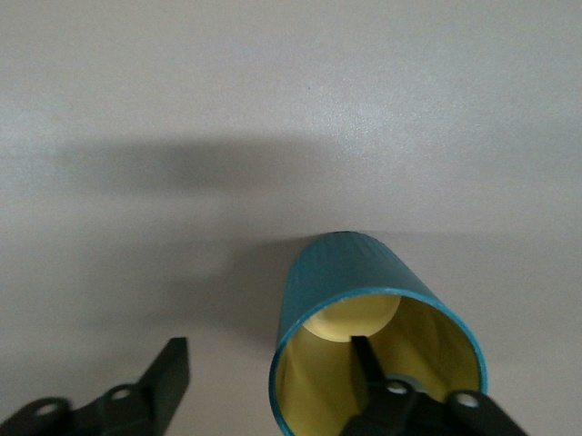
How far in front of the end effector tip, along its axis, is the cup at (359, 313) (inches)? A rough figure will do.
2 in
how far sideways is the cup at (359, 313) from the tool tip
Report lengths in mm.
54 mm to the right
